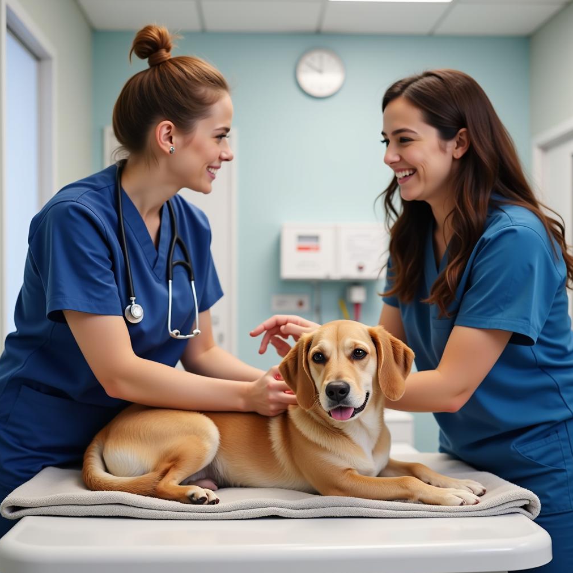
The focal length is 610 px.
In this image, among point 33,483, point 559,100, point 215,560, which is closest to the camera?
point 215,560

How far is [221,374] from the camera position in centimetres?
155

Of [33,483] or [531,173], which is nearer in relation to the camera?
[33,483]

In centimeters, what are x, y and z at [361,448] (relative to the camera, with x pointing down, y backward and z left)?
(32, -122, -15)

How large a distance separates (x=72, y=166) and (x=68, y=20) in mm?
800

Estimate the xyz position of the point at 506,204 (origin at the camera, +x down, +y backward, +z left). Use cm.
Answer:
(-19, -137, -50)

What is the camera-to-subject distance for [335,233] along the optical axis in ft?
12.7

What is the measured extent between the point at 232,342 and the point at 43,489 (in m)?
2.76

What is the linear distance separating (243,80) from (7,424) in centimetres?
314

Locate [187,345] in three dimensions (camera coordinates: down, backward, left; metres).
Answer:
(0.15, -1.57, 0.26)

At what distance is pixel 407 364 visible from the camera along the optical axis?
48.2 inches

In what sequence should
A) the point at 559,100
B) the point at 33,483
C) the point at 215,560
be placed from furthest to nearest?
the point at 559,100 → the point at 33,483 → the point at 215,560

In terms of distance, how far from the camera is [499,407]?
129 centimetres

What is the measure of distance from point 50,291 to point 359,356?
614mm

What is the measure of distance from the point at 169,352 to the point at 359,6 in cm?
286

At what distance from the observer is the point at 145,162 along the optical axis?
1.38m

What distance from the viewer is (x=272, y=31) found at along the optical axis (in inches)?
154

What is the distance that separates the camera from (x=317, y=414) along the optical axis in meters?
1.24

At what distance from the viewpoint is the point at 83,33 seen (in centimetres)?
370

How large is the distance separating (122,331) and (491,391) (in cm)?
78

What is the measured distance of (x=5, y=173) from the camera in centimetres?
252

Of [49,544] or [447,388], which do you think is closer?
[49,544]

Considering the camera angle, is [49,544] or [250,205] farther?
[250,205]
